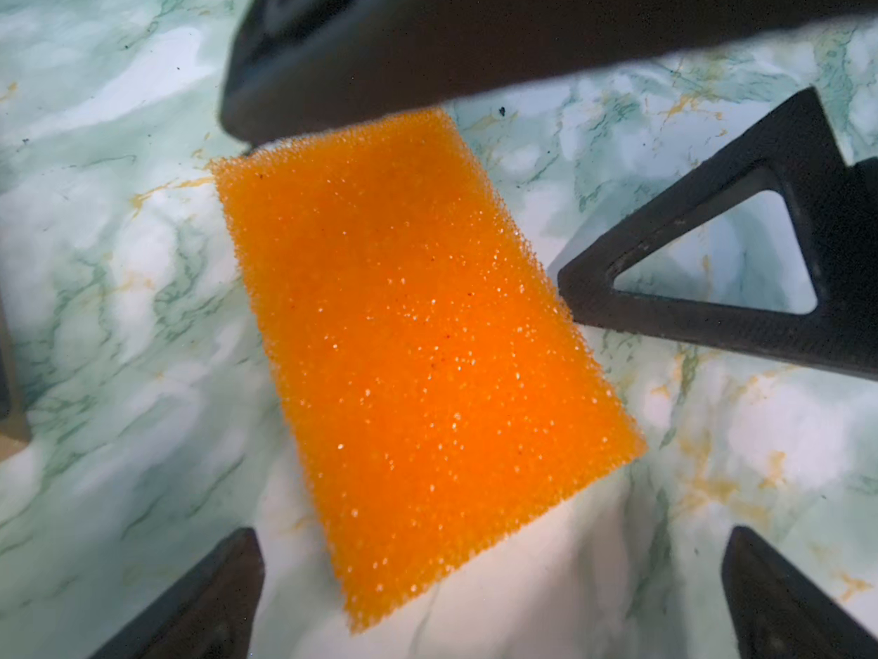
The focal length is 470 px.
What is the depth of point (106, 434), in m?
0.12
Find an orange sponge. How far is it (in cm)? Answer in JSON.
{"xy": [457, 418], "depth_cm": 10.1}
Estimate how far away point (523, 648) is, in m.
0.10
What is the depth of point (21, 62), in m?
0.17
